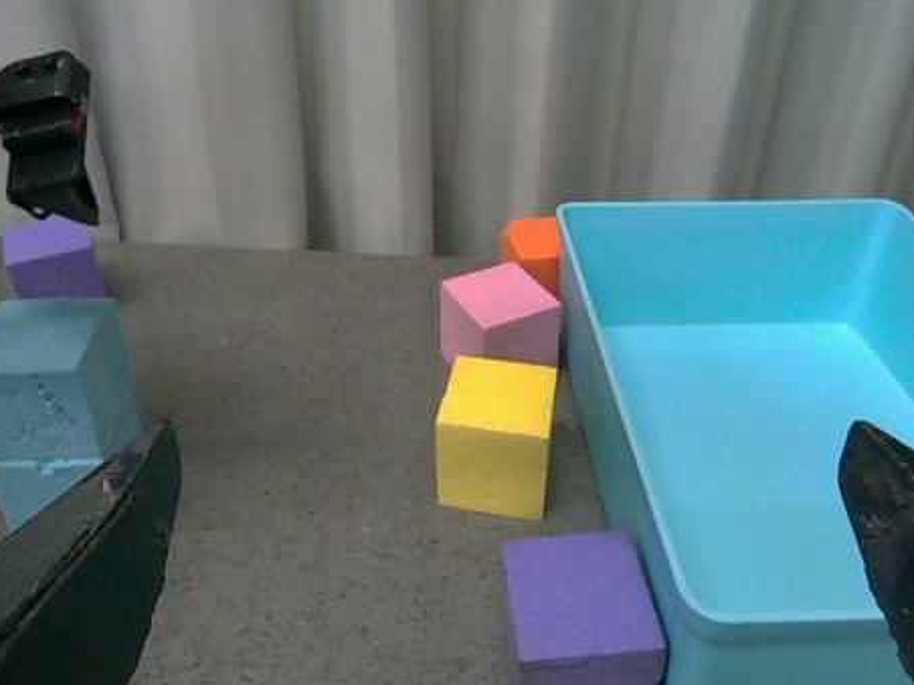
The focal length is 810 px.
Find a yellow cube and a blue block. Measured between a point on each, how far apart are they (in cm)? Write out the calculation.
Yellow cube: pixel (496, 409), depth ~ 42.6 cm
Blue block: pixel (47, 374), depth ~ 37.1 cm
Difference in the image plane ~ 21.4 cm
Depth difference = 42.6 - 37.1 = 5.5 cm
Straight-line distance = sqrt(difference in the image plane**2 + depth difference**2) = sqrt(21.4**2 + 5.5**2) = 22.1 cm
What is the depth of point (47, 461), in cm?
39.9
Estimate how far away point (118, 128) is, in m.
0.683
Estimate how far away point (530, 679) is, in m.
0.315
